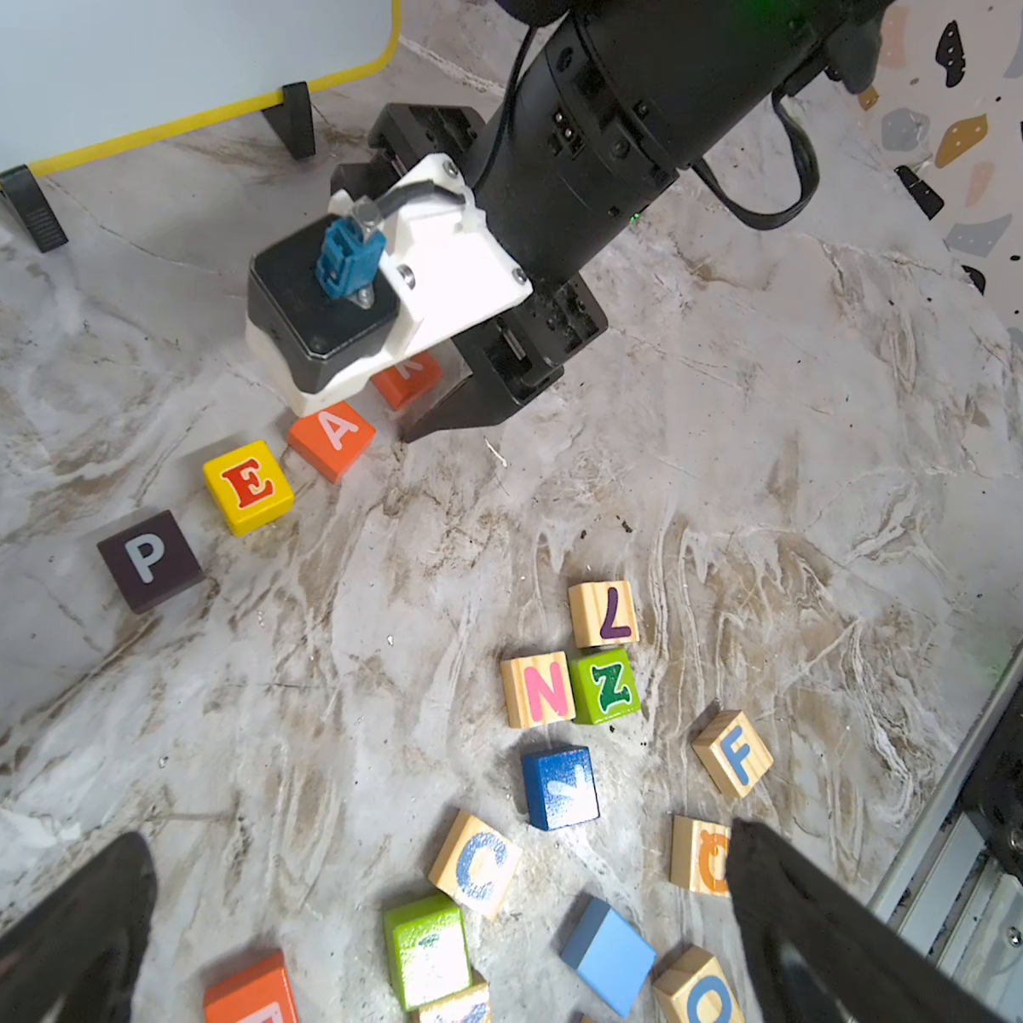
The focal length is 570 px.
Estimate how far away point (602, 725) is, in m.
0.291
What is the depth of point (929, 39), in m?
0.502
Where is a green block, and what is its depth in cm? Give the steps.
Position in the image: (424, 925)
Opposite edges: (390, 957), (465, 946)
Apparent size = sqrt((465 - 390)**2 + (957 - 946)**2) = 76 px
Physical size ~ 3.0 cm
Depth = focal length * physical size / apparent size = 570 * 3.0 / 76 = 22.5 cm
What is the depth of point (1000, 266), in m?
0.532
